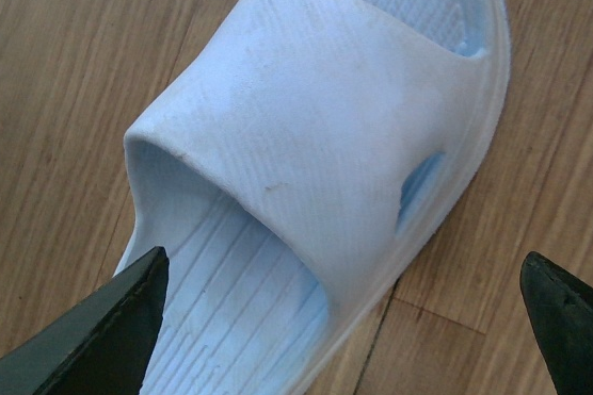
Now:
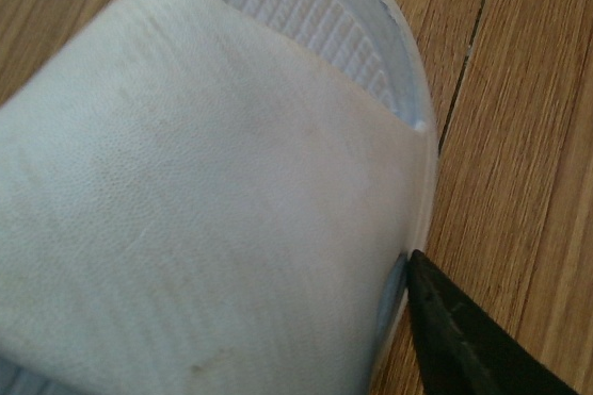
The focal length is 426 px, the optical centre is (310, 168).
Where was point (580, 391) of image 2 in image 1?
[592, 227]
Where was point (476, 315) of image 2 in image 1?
on the gripper
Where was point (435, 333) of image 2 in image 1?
on the gripper
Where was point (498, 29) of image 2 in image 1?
out of view
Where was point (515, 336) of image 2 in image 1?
[541, 187]
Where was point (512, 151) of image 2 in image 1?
[551, 38]
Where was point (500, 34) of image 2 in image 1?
out of view
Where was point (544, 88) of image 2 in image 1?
out of view
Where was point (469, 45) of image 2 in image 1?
out of view
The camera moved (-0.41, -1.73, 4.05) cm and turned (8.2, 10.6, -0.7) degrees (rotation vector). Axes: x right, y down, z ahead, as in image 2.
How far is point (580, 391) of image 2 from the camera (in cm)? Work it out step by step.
In image 1: (592, 227)
Lens distortion: small
Without the rotation = (592, 227) rotated by (-8.2, -10.6, 0.7) degrees = (495, 285)
Shift in y = 285 − 391 = -106 px
Pixels from centre = 285 − 168 = 117 px
Depth = (focal length × move down − pixels from centre × move ahead) / shift = (426 × (-1.73) − 117 × 4.05) / (-106) = (-736.98 − 473.85) / (-106) = -1210.83 / (-106) = 11.4 cm
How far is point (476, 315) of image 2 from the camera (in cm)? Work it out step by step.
In image 1: it moves with the camera, so can't triangulate
Depth ≈ 7.7 cm
